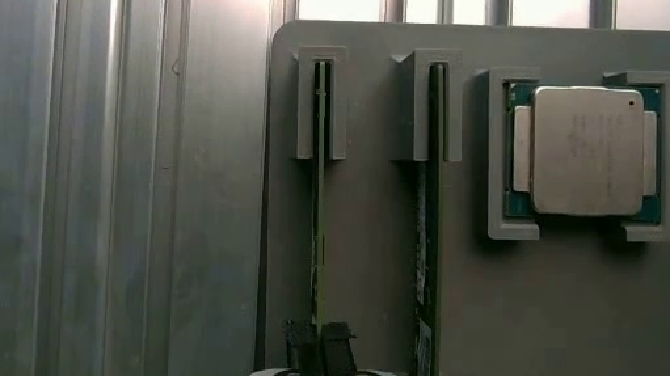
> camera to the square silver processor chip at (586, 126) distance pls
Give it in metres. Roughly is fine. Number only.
0.17
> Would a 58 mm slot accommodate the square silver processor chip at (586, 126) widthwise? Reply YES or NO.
YES
